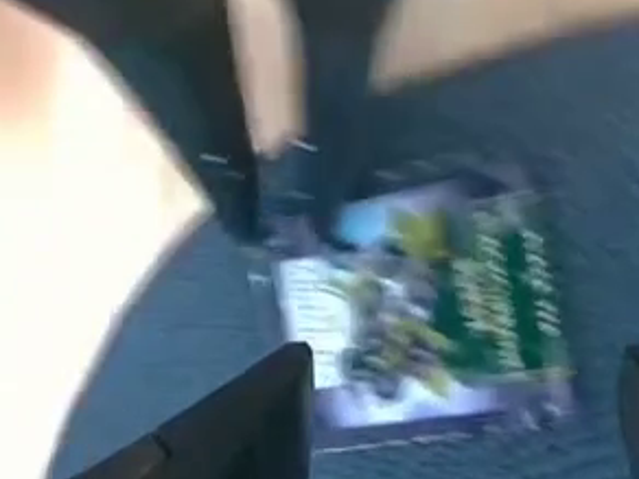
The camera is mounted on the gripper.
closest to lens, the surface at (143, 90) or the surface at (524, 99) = surface at (143, 90)
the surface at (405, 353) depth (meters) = 0.171
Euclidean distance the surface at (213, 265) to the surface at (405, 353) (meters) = 0.059
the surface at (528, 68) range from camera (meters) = 0.168
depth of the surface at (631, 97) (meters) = 0.158
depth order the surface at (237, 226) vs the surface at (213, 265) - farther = surface at (213, 265)
